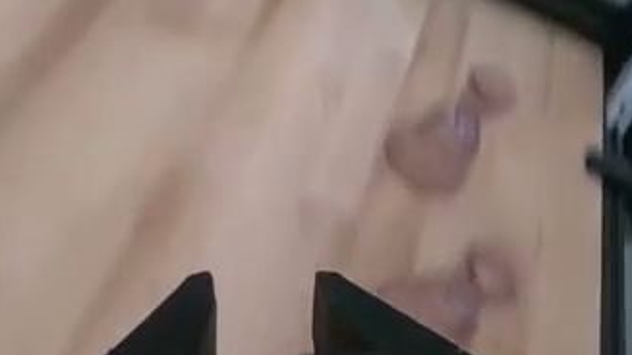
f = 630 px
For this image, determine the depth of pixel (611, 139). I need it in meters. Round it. 0.64
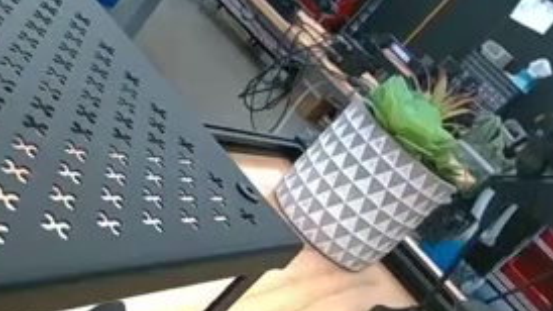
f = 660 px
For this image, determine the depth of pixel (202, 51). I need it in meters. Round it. 4.20
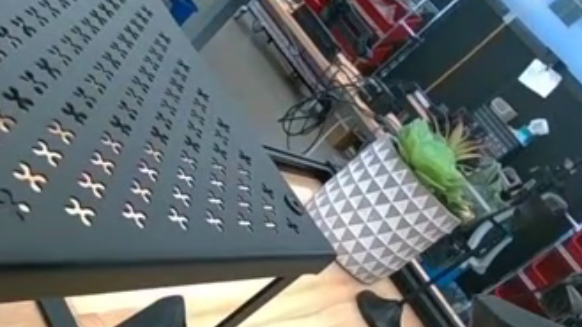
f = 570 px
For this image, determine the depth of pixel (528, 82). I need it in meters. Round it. 4.63
